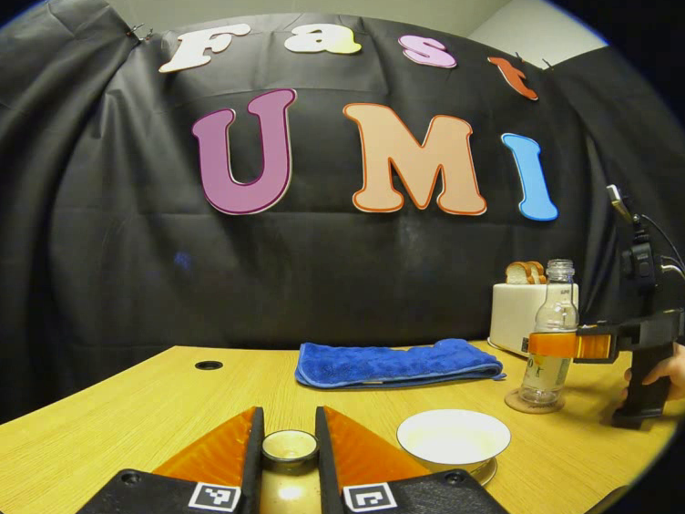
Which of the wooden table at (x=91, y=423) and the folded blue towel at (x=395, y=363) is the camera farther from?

folded blue towel

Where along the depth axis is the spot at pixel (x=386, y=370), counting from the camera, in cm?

37.4

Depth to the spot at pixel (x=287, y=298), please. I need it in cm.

58.7

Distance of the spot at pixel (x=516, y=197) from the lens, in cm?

64.9

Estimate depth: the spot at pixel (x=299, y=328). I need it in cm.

58.8

